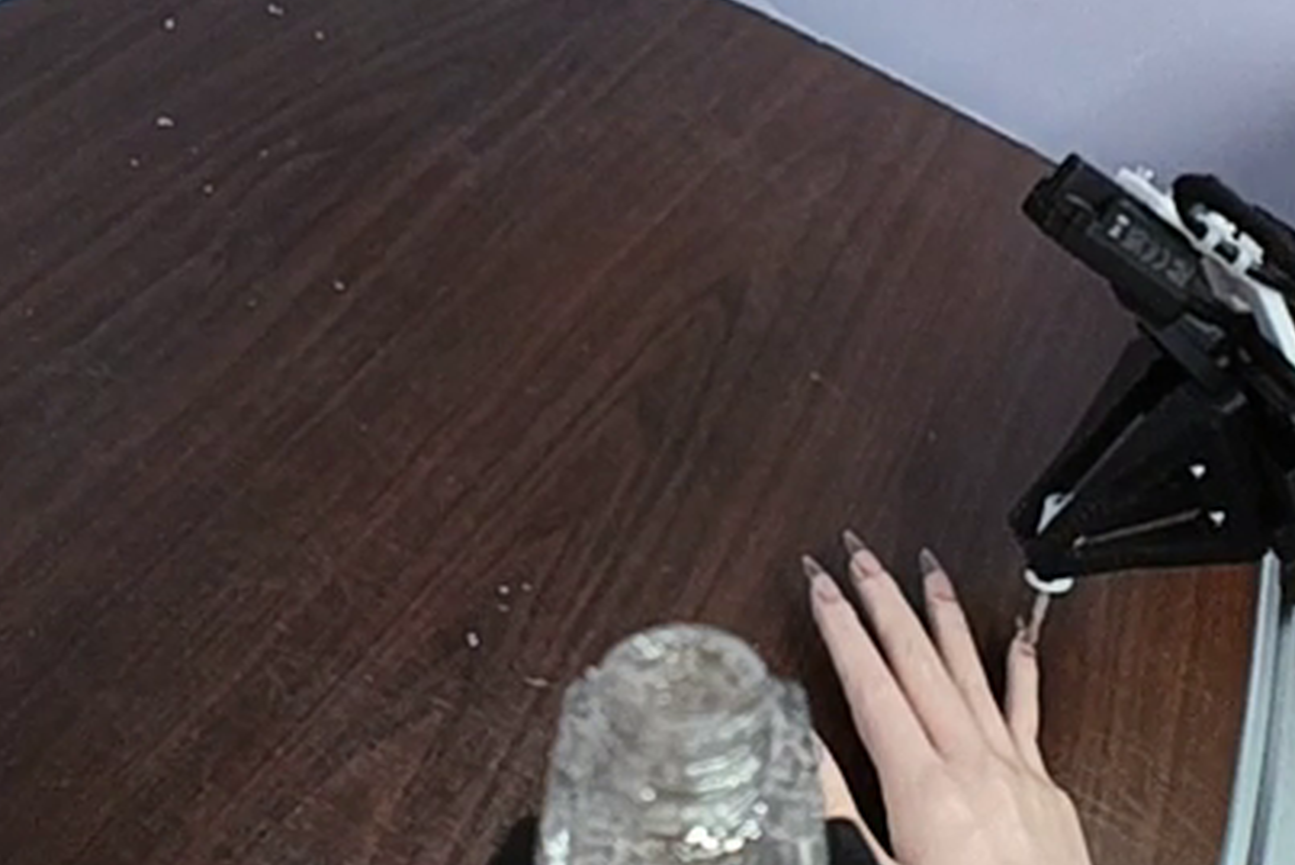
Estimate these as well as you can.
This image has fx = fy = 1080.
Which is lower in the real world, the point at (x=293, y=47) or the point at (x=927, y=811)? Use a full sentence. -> Of the point at (x=293, y=47) and the point at (x=927, y=811), the point at (x=293, y=47) is lower.
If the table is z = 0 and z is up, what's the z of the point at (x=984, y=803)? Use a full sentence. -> Relative to the table, the height of the point at (x=984, y=803) is 0.031 m.
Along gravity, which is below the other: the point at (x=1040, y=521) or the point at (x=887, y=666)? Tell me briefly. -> The one that's lower is the point at (x=887, y=666).
